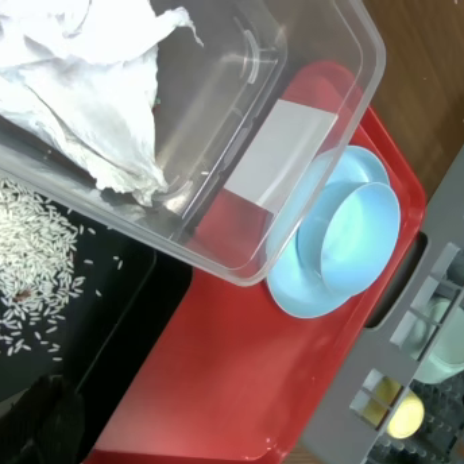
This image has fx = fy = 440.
Prompt: In gripper-forward terms, how far away is the red tray at pixel (216, 409) from the tips?
Response: About 255 mm, forward only.

Prompt: How much should the claw move across and up or down to aim at the red tray at pixel (216, 409)?
Response: Approximately 76 mm to the left and 275 mm down.

